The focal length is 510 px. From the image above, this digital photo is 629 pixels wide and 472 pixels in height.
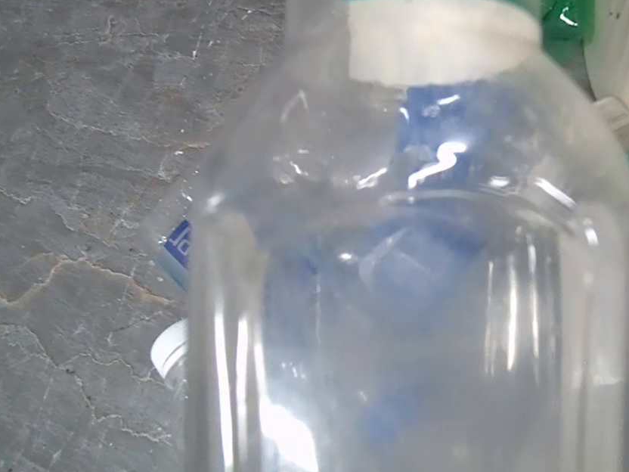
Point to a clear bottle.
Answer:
(416, 317)

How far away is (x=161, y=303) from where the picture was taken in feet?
1.052

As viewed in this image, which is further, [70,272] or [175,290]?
[70,272]

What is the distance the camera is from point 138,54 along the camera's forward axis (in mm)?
377

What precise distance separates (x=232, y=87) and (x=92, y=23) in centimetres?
12.4

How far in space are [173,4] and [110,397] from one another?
0.248 metres

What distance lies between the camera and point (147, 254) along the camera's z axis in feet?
1.090

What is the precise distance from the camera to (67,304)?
0.338m

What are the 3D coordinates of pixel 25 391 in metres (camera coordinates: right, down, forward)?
(-0.159, 0.082, 0.330)

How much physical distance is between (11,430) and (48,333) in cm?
5.1

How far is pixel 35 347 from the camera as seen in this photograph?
1.102ft

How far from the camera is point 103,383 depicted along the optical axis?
0.318 m

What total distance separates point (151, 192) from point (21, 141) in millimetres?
105

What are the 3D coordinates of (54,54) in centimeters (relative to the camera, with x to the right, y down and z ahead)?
(-17.7, -12.1, 39.7)

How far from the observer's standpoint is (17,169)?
377mm

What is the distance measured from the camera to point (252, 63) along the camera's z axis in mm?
349
